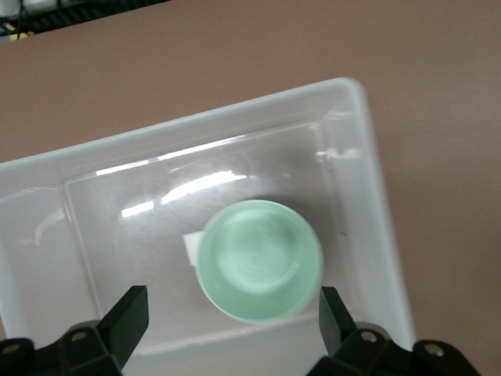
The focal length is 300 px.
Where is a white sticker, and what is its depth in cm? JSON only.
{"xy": [190, 247], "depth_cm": 34.3}
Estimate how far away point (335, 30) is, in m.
0.32
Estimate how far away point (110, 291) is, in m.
0.35
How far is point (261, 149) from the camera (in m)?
0.33
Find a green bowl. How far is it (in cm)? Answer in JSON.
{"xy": [259, 261], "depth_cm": 34.2}
